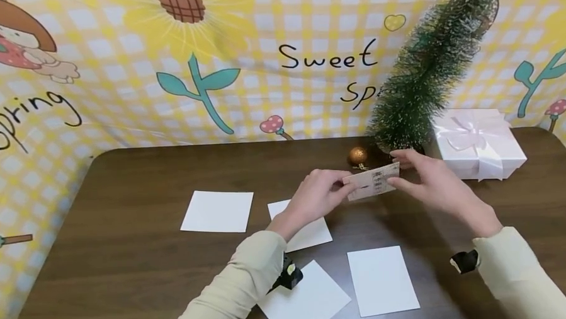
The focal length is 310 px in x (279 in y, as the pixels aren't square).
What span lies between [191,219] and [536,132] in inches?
30.28

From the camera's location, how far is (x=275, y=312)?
1.398ft

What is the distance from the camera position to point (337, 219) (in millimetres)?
534

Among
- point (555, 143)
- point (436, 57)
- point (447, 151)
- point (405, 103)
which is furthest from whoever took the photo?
point (555, 143)

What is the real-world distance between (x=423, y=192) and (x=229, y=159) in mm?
401

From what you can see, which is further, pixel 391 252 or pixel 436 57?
pixel 391 252

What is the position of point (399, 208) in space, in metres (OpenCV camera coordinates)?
(0.214, 0.100, 0.535)

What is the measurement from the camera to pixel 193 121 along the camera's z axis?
0.62 metres

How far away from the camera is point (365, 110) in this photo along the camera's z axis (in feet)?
2.04

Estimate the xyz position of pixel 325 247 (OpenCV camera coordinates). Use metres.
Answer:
(0.069, 0.162, 0.493)

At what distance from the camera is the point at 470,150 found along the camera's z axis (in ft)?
1.69

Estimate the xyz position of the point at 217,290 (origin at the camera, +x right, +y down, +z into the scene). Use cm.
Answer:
(-7.1, 15.9, 33.9)

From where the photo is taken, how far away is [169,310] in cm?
46.0

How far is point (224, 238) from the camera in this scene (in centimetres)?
52.2

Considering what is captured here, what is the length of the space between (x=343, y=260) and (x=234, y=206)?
220 mm

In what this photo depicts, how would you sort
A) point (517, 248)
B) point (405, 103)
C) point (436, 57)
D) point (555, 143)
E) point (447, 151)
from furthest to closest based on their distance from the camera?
1. point (555, 143)
2. point (447, 151)
3. point (405, 103)
4. point (436, 57)
5. point (517, 248)

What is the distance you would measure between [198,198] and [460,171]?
0.49 meters

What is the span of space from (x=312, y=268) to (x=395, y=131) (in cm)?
28.9

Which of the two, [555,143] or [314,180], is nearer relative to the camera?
[314,180]

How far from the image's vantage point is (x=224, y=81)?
56.7 centimetres

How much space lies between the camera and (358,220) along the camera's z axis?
0.53m

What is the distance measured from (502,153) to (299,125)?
392mm
